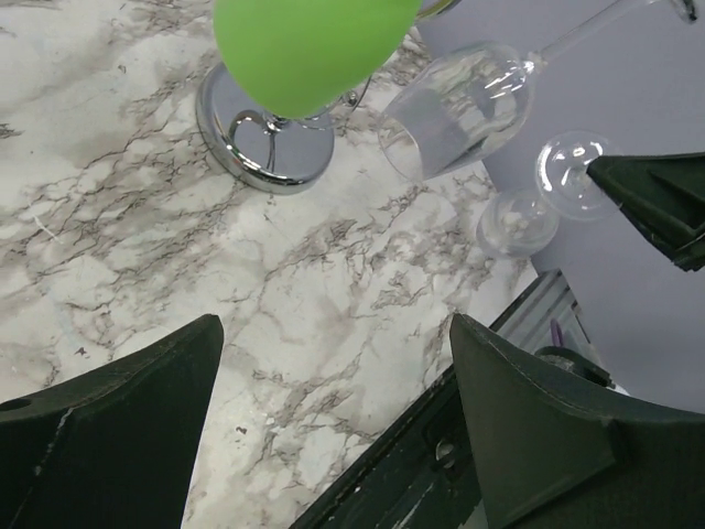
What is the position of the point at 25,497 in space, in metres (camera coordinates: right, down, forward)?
(-0.048, 0.033, 0.062)

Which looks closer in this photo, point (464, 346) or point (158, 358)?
point (158, 358)

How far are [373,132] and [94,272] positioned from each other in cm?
35.9

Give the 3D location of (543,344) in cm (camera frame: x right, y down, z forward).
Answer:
(28.4, 11.3, 65.1)

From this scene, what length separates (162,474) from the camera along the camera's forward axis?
0.335 ft

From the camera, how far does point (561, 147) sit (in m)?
0.31

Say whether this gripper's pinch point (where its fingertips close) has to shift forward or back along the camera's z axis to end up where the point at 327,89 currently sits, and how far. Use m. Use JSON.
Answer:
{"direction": "forward", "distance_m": 0.079}

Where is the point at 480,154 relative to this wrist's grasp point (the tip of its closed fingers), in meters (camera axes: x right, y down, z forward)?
(0.088, -0.093, 0.130)

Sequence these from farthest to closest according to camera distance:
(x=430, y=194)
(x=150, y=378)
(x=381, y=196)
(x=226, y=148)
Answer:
1. (x=430, y=194)
2. (x=381, y=196)
3. (x=226, y=148)
4. (x=150, y=378)

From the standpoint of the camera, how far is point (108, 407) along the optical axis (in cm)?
8.0

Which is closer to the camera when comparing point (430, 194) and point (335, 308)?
point (335, 308)

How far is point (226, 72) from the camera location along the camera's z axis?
41.5 centimetres

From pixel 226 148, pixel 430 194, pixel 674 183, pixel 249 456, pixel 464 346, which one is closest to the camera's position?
pixel 464 346

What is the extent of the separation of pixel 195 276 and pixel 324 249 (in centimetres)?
13.9

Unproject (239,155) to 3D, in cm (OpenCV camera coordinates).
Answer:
(-10.9, -10.6, 40.3)

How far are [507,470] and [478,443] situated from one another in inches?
0.87

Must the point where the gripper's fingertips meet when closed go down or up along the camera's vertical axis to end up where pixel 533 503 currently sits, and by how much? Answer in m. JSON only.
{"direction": "down", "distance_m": 0.026}

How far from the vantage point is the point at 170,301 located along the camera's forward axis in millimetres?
352

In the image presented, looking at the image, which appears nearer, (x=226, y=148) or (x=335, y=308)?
(x=226, y=148)

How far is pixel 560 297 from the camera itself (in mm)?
712

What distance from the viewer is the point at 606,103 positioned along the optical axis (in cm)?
57.1

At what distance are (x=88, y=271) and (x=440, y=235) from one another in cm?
40.4

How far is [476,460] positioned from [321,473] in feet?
1.02

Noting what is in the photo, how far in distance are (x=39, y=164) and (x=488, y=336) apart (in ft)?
1.16

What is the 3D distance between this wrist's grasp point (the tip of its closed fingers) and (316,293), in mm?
291

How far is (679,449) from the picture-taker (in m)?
0.05

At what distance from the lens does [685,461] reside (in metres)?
0.05
